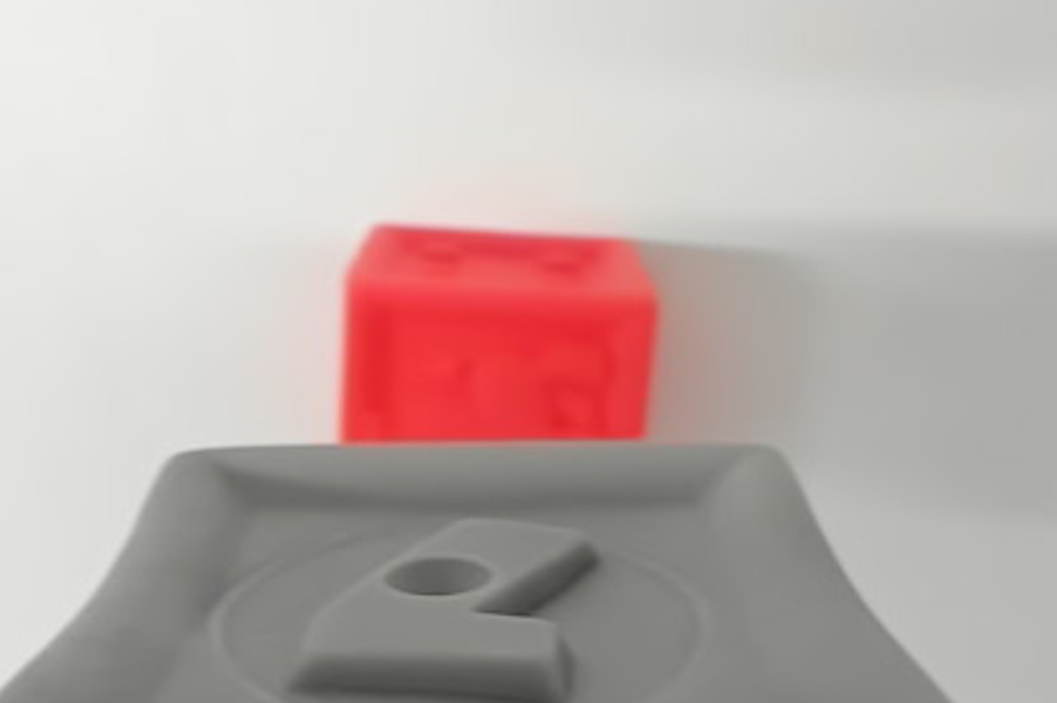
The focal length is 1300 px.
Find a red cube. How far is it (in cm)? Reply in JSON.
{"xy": [483, 334], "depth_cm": 22.5}
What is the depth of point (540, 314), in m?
0.224
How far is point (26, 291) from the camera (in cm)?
27.5
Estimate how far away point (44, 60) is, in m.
0.261
